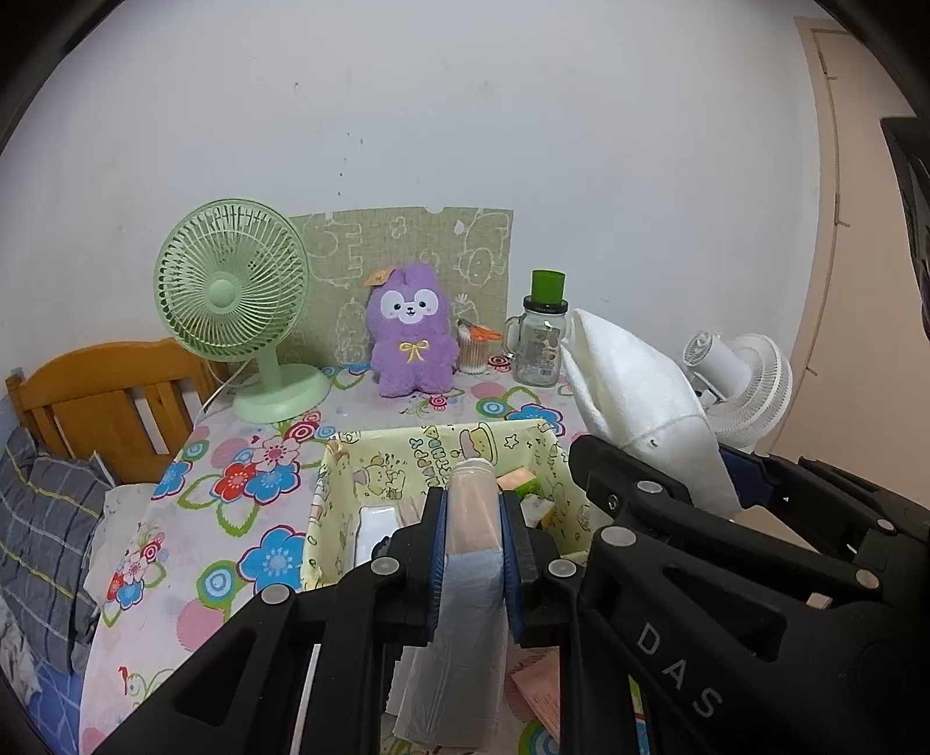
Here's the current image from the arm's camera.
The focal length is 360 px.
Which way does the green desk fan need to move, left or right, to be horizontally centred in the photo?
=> right
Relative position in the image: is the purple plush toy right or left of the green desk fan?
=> right
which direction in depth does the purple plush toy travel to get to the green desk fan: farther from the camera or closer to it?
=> closer
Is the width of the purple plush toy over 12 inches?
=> No
